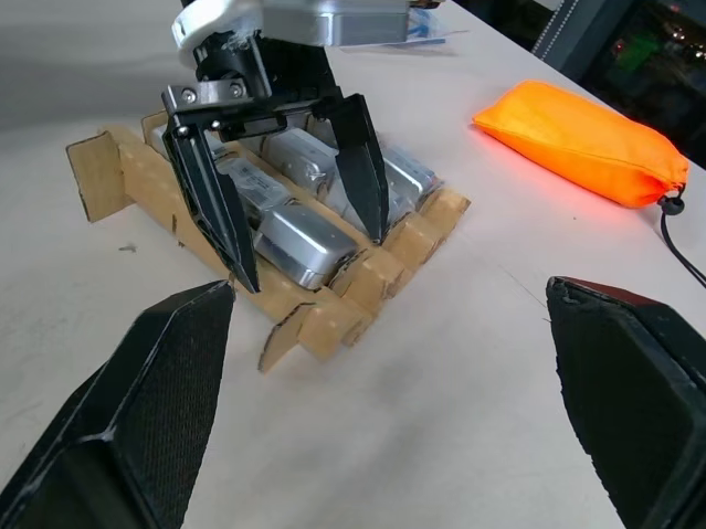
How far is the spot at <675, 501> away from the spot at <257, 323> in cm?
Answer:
Roughly 21.3 centimeters.
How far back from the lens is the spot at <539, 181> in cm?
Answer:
43.9 centimeters from the camera.
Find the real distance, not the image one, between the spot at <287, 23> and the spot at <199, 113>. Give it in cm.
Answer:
Somewhere around 5.3 centimeters.
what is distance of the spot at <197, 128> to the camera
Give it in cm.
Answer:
17.4 centimeters from the camera.
